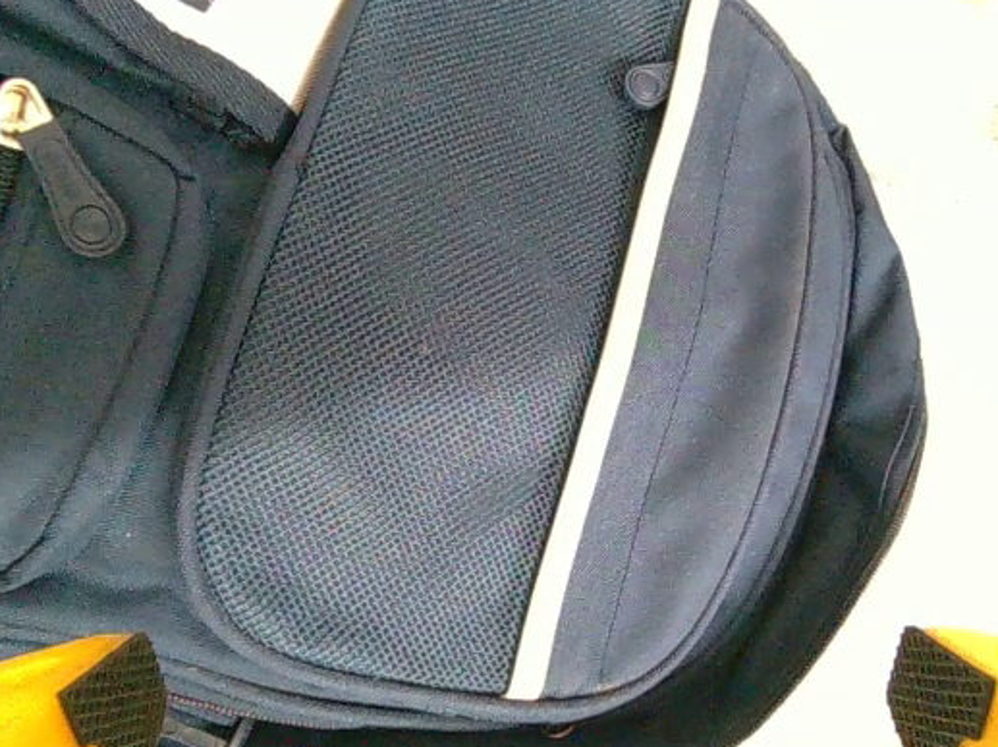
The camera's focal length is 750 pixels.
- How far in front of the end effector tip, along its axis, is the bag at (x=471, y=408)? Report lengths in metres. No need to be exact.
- I'd say 0.11 metres.
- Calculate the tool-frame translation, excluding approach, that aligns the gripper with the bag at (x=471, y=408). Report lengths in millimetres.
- Shift 14 millimetres to the left and 21 millimetres down.
